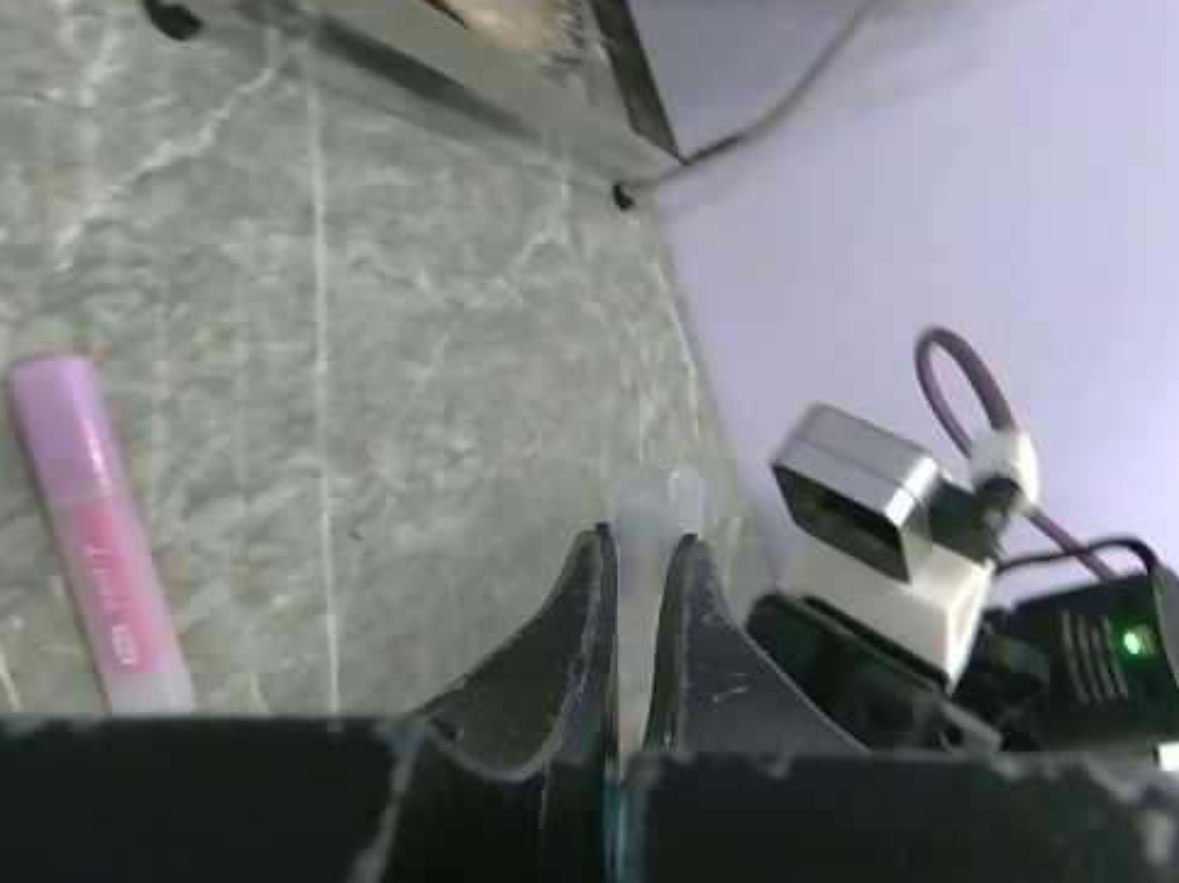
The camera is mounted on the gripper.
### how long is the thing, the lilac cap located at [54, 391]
About 44 millimetres

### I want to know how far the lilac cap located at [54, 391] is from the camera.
About 286 millimetres

